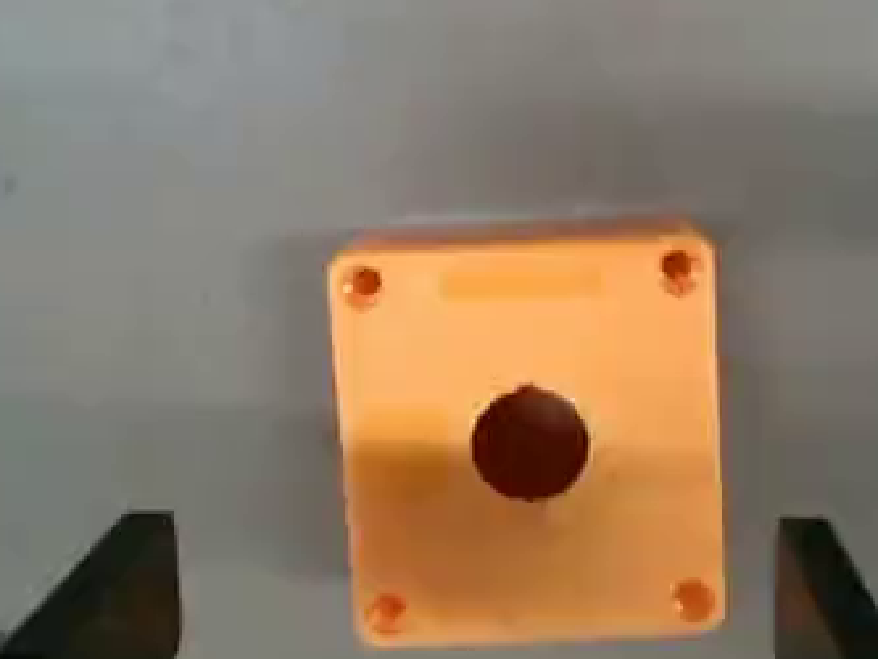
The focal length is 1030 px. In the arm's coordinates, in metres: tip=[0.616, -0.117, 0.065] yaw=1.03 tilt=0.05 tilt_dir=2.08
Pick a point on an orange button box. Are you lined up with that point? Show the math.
Orange button box: at (528, 428)
Where the gripper would land: (492, 448)
Gap right in the picture: about 0.007 m
Gap up in the picture: about 0.002 m
Picture right, in the arm's axes = (cos(yaw), sin(yaw)) = (cos(1.03), sin(1.03)) = (0.515, 0.857)
Picture up, in the arm's axes = (-sin(yaw), cos(yaw)) = (-0.857, 0.515)
Move = gap right * picture right + gap up * picture up = 0.007 * (0.515, 0.857) + 0.002 * (-0.857, 0.515) = (0.002, 0.007) m
Target = tip + move = (0.616, -0.117) + (0.002, 0.007) = (0.618, -0.110) m
Length of the move = sqrt(0.002^2 + 0.007^2) = 0.007 m
Lined up (within 0.02 m)? 0.007 < 0.02, so yes
